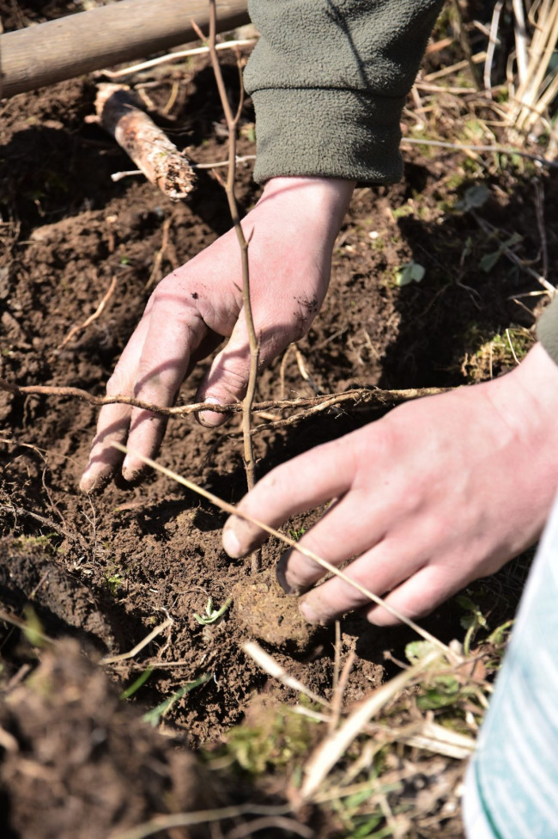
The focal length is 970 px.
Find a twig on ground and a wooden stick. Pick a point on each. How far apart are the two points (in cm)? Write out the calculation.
Twig on ground: at (296, 546), depth ≈ 48.2 cm
Wooden stick: at (143, 140), depth ≈ 73.0 cm
Gap in the image plane ≈ 29.4 cm
Depth gap = 73.0 - 48.2 = 24.8 cm
Total distance = sqrt(gap in the image plane^2 + depth gap^2) = sqrt(29.4^2 + 24.8^2) = 38.5 cm
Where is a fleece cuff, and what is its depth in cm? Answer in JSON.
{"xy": [327, 134], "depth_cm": 60.2}
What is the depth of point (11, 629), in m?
0.516
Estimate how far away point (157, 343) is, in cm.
56.9
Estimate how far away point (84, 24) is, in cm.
73.1
